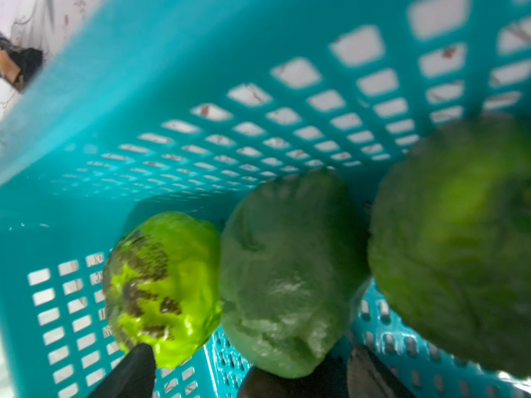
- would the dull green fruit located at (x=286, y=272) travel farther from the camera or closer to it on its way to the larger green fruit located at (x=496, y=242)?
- Closer
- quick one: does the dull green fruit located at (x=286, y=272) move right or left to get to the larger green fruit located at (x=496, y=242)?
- Right
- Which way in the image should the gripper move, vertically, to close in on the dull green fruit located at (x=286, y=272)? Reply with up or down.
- Up
